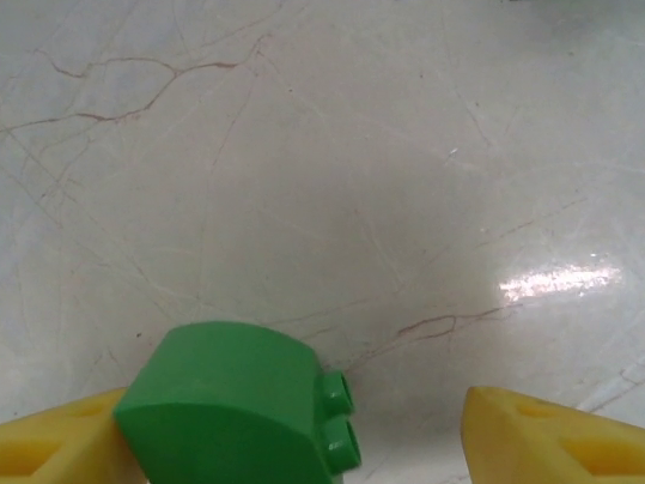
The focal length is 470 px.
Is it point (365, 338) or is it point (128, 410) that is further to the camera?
point (365, 338)

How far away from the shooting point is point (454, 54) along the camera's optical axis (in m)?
0.091

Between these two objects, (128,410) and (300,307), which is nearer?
(128,410)

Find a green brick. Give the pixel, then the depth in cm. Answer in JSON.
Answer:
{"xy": [229, 424], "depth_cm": 7.5}

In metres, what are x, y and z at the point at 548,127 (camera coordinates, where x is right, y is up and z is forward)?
(0.045, 0.023, 0.095)

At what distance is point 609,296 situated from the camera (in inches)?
4.06

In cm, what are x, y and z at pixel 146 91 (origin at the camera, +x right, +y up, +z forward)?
(-3.5, 3.0, 9.2)

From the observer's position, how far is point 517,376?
0.352 ft

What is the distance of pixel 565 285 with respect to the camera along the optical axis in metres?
0.102

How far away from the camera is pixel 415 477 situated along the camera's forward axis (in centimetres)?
11.3

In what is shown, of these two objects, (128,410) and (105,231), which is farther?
(105,231)

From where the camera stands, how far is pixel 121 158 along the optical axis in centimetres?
9.5

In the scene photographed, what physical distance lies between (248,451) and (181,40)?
0.076 m

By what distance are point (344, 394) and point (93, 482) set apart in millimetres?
47

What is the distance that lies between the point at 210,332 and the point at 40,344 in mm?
41

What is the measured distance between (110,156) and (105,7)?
0.028 meters

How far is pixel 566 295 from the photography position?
0.338 feet

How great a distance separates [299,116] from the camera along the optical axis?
9.3cm
